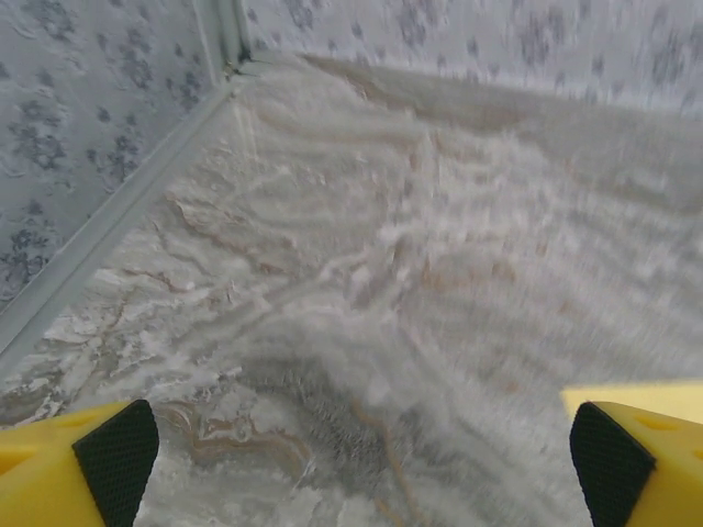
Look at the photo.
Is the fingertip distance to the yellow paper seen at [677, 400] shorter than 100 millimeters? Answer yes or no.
no
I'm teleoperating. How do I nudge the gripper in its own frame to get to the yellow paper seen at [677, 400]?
right: 158 millimeters, down: 81 millimeters, forward: 96 millimeters
